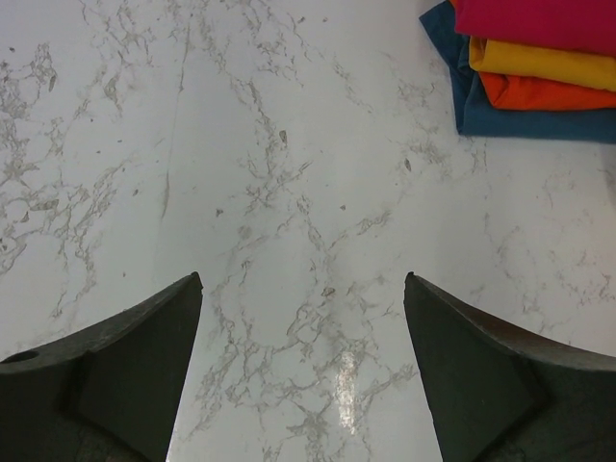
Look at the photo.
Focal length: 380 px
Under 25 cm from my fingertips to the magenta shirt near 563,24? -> Nope.
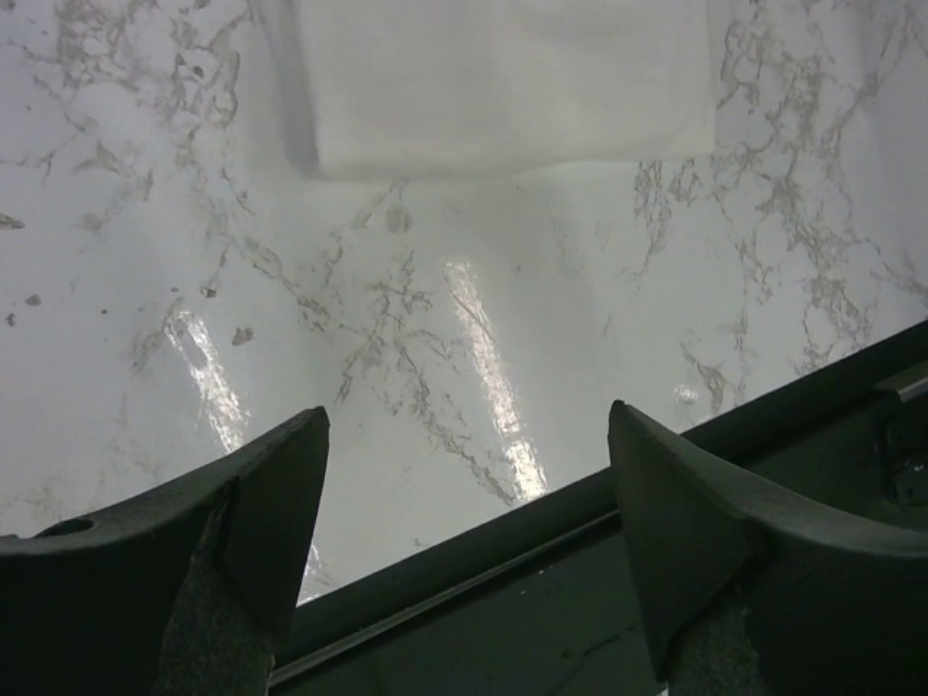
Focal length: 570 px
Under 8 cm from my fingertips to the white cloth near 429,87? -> Nope.
